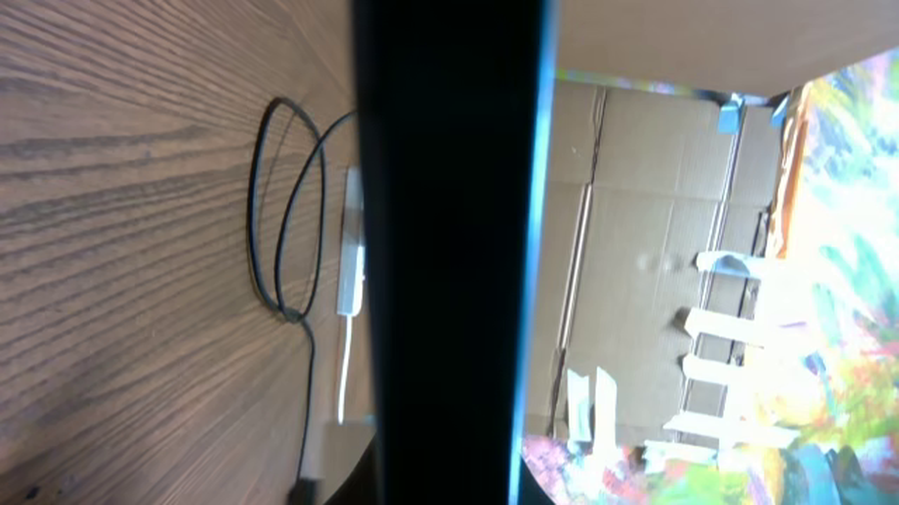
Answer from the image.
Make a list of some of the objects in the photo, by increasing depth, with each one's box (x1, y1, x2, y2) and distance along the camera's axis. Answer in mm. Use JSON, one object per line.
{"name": "white power strip", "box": [337, 167, 365, 317], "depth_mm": 624}
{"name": "brown cardboard sheet", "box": [558, 0, 899, 97], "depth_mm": 643}
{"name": "brown cardboard sheet", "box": [566, 90, 733, 445], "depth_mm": 986}

